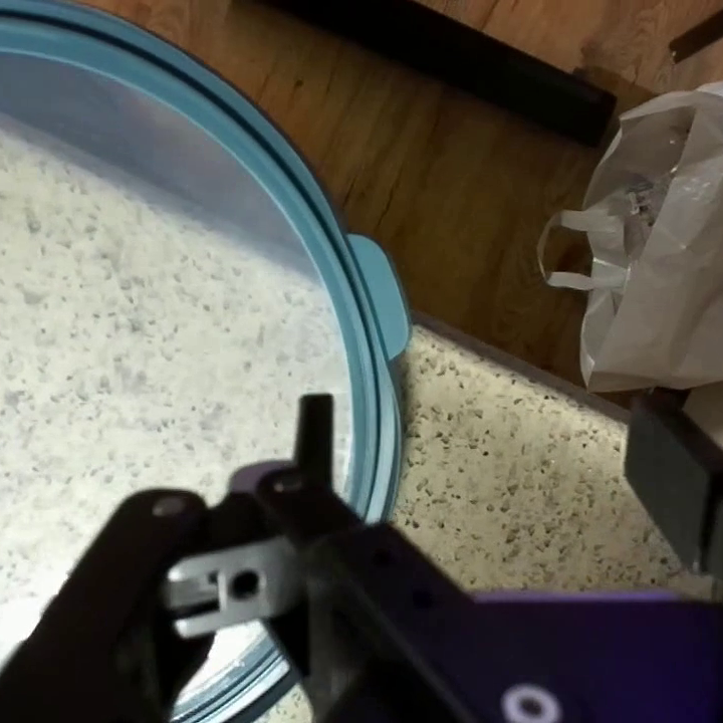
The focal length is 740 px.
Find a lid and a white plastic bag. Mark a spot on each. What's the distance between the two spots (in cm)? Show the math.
Lid: pixel (42, 284), depth ≈ 27.2 cm
White plastic bag: pixel (690, 214), depth ≈ 84.1 cm
Gap across the image ≈ 51.9 cm
Depth gap = 84.1 − 27.2 = 56.9 cm
Distance = √(gap across the image² + depth gap²) = √(51.9² + 56.9²) = 77.0 cm
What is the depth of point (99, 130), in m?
0.27
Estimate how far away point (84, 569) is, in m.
0.10
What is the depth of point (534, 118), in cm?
107.1
